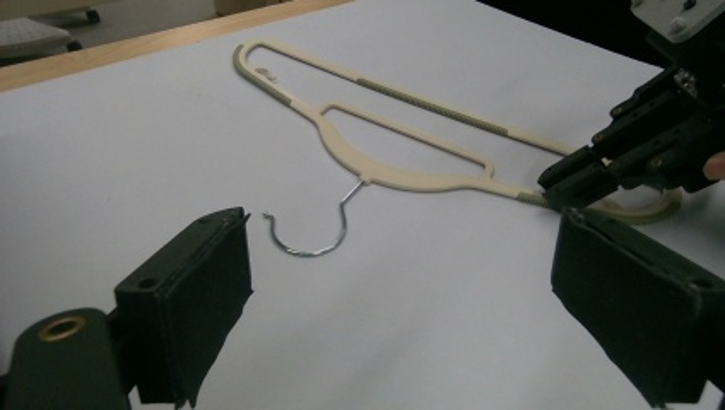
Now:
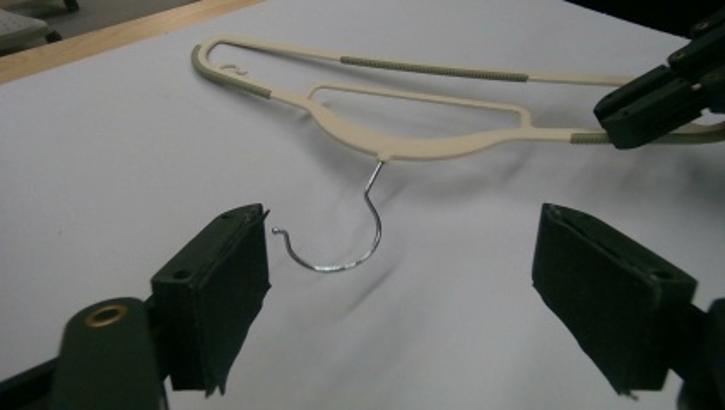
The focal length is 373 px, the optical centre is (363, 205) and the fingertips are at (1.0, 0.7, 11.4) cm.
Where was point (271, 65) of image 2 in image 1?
[298, 73]
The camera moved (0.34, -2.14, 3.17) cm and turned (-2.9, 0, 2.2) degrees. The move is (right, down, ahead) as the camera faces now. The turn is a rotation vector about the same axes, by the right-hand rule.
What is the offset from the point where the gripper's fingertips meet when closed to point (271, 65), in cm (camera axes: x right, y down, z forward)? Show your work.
In image 1: (298, 73)
Lens distortion: small, but the point shifts too little to triangulate reliably
Estimated depth ~ 32.2 cm
Right of the camera = (x - centre x) * depth / focal length = (271 - 363) * 32.2 / 373 = -7.9 cm
Down from the camera = (y - centre y) * depth / focal length = (65 - 205) * 32.2 / 373 = -12.1 cm
From the fingertips = (right, down, depth) - fingertips = (-7.9, -12.1, 32.2) - (1.0, 0.7, 11.4) = (-8.9, -12.8, 20.8) cm
Would closing now pinch that exact spot? no
